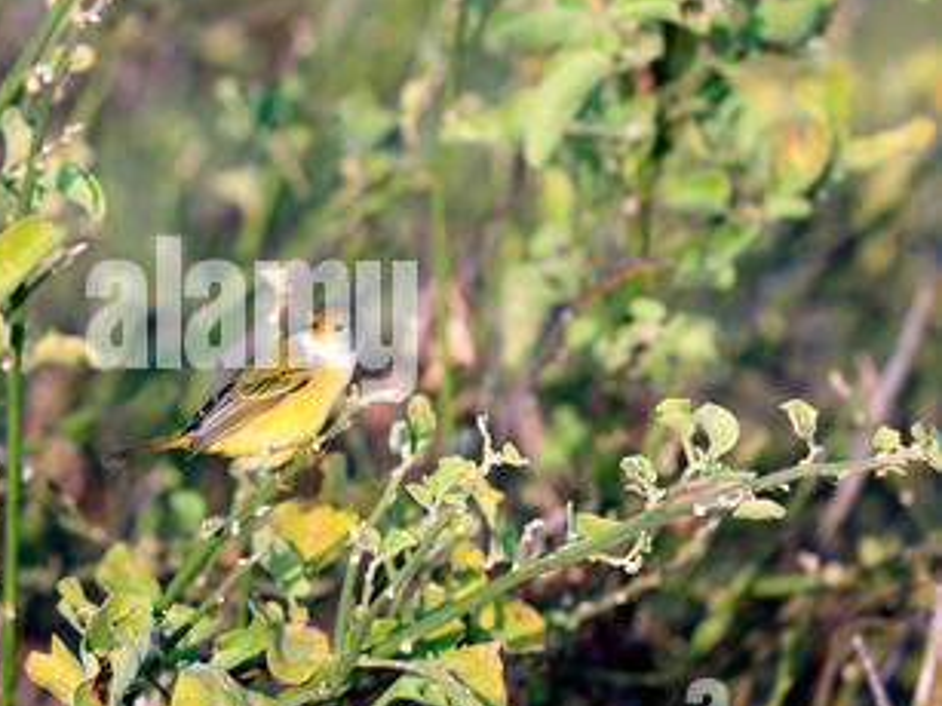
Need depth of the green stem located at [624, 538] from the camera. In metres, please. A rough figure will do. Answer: About 0.75 metres
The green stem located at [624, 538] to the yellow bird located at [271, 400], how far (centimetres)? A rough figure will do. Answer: About 28 centimetres
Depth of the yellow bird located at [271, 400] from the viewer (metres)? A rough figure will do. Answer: About 0.99 metres
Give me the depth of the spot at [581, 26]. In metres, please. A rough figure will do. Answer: About 1.02 metres
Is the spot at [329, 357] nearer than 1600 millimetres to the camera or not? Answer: Yes
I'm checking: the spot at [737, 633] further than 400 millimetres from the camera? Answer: Yes
